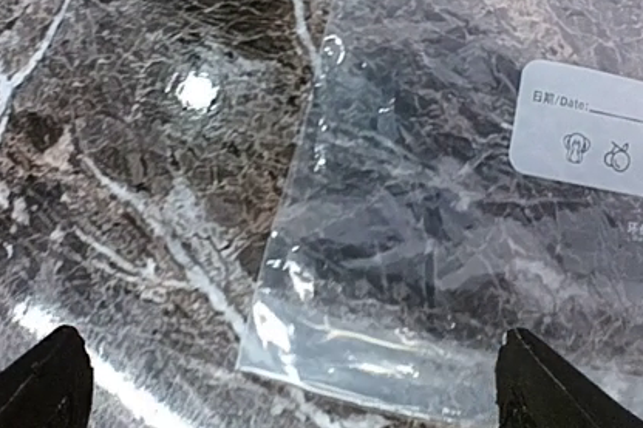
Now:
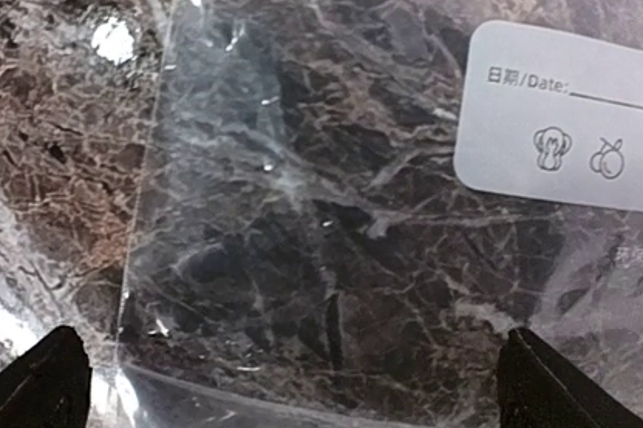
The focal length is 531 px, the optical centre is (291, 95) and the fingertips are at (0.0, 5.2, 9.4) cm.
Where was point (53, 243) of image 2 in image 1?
[225, 215]
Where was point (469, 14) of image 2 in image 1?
[525, 59]
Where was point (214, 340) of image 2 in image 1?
[343, 285]
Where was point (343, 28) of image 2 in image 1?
[441, 68]
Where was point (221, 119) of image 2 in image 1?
[358, 128]
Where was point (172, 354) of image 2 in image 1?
[310, 297]
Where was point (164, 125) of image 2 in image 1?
[317, 131]
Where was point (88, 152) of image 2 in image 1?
[258, 149]
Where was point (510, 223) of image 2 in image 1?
[554, 203]
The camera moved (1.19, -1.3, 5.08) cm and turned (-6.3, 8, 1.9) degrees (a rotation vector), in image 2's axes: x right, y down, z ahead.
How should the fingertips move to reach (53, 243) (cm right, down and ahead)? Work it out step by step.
Match in image 1: (225, 215)
Lens distortion: too large to triangulate
Depth ≈ 10.8 cm
Right of the camera ≈ -5.4 cm
Down from the camera ≈ 3.3 cm
From the fingertips = (right, down, depth) - fingertips = (-5.4, 3.3, 10.8) - (0.0, 5.2, 9.4) = (-5.4, -1.9, 1.4) cm
Would closing now pinch that exact spot? no
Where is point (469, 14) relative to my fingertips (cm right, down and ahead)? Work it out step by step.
Match in image 1: (525, 59)
Lens distortion: too large to triangulate
Depth ≈ 10.4 cm
Right of the camera ≈ 3.6 cm
Down from the camera ≈ -1.7 cm
From the fingertips = (right, down, depth) - fingertips = (3.6, -1.7, 10.4) - (0.0, 5.2, 9.4) = (3.6, -6.9, 1.0) cm
Would closing now pinch that exact spot? no
